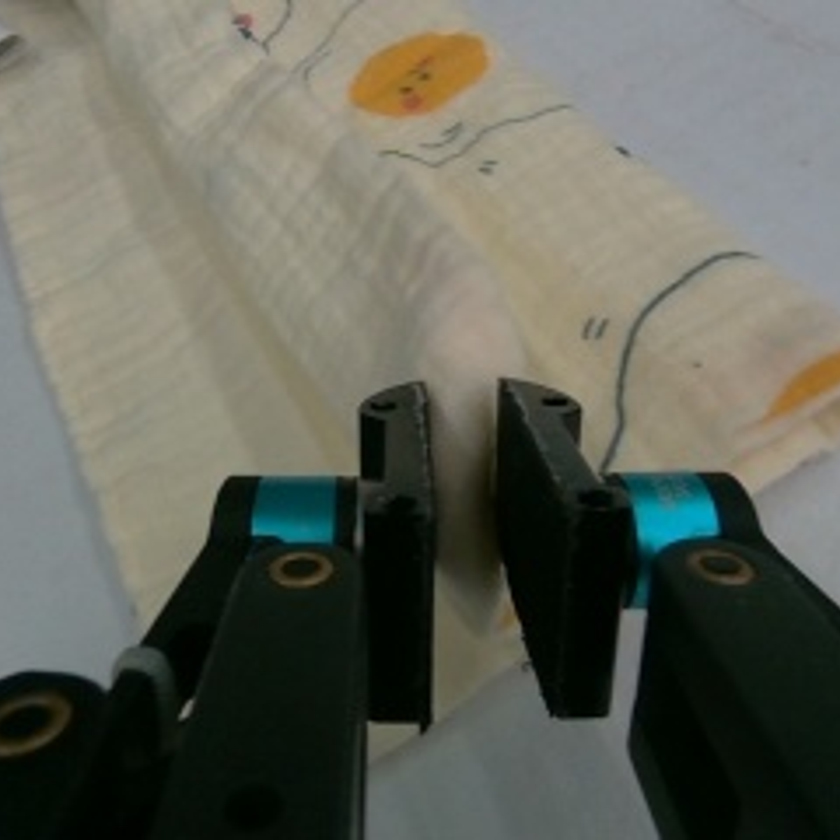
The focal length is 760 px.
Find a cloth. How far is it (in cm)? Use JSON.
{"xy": [327, 218], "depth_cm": 16.7}
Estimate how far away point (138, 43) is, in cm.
22.4
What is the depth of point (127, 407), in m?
0.18
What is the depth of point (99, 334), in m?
0.19
